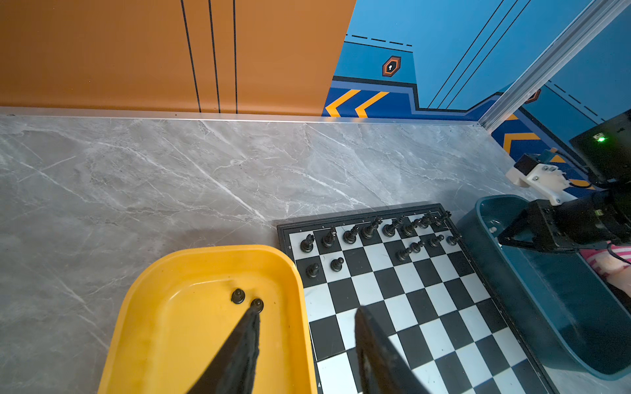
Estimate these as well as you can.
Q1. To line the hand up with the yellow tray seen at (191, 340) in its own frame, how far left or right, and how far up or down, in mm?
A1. Left: 124 millimetres, down: 152 millimetres.

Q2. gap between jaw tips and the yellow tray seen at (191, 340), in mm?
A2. About 214 millimetres.

